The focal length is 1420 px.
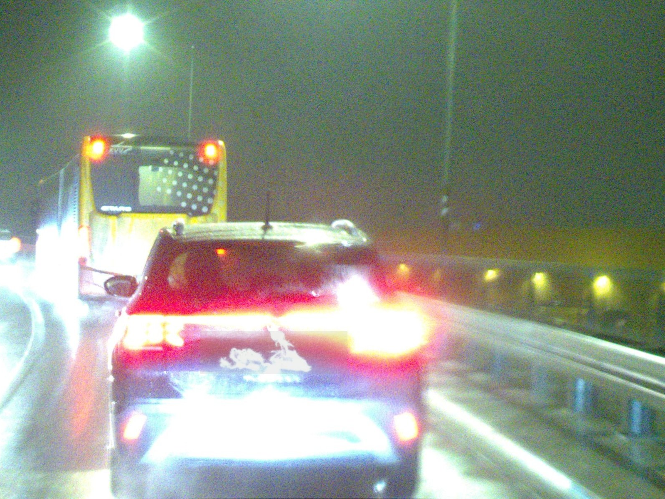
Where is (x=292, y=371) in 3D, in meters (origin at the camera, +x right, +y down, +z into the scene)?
(-0.19, 0.58, 6.80)

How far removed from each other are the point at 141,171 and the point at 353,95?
16724 mm

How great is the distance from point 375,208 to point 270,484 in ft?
4.66

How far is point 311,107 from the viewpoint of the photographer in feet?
22.6

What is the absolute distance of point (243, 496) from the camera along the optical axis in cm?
676

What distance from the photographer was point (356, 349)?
684 centimetres

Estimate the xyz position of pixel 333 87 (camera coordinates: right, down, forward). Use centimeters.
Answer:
(0, -79, 697)

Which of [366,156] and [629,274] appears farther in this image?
[629,274]

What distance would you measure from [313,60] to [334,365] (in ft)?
4.85

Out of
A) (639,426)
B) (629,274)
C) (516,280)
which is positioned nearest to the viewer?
(639,426)

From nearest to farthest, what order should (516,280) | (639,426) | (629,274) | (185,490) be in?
(185,490) < (639,426) < (629,274) < (516,280)

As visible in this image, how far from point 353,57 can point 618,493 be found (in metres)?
2.93

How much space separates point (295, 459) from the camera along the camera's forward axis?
22.2 ft

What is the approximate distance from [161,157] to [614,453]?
49.1ft

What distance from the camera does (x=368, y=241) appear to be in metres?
7.14

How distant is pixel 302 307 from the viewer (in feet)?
22.5

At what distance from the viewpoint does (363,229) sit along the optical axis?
6.86 m

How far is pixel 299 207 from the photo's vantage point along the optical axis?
22.6 ft

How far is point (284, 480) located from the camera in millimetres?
6842

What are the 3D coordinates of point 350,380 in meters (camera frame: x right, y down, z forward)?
(0.09, 0.62, 6.86)

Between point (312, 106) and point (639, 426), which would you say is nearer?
point (312, 106)

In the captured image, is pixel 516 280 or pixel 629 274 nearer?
pixel 629 274

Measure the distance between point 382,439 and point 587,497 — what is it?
1.80 metres
